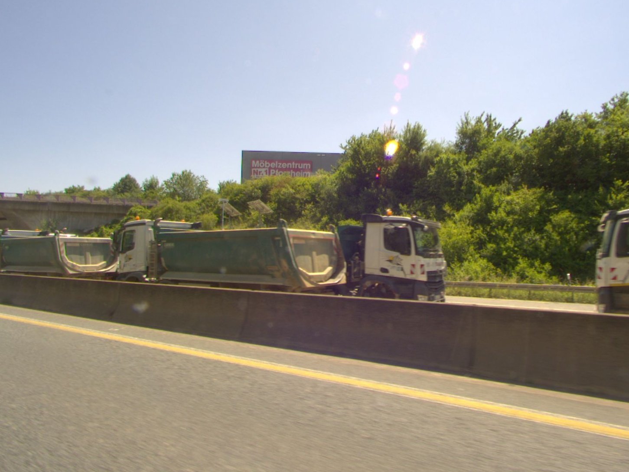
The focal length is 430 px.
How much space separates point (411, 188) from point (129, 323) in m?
32.4

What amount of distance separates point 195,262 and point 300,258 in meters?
3.86

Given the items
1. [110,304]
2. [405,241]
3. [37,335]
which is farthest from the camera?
[405,241]

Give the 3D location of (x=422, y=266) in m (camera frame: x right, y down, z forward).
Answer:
(3.12, 0.85, 12.08)

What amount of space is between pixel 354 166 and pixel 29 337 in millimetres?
36098

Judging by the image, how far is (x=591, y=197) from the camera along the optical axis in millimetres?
25697

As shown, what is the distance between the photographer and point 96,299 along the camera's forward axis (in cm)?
1057

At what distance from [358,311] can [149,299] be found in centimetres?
513

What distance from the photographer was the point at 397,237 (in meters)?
12.1

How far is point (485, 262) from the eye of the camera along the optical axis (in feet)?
83.5

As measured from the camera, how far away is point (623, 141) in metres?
25.4

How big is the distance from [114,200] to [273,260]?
76.2m

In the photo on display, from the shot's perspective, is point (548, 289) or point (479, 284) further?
point (479, 284)

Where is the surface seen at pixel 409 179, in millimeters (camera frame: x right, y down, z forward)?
(8856, -5075, 39008)

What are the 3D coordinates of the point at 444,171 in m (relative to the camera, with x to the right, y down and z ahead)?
(11.10, -5.32, 35.60)

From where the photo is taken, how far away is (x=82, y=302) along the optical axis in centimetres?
1092

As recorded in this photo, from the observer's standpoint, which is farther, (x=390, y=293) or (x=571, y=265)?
(x=571, y=265)

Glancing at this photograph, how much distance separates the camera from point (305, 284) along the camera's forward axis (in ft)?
37.0

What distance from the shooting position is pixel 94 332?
816cm

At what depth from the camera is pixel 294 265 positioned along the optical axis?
1119 centimetres

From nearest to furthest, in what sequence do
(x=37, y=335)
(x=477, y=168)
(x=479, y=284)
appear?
(x=37, y=335) → (x=479, y=284) → (x=477, y=168)

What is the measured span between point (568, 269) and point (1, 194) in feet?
235

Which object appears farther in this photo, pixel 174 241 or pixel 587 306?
pixel 587 306
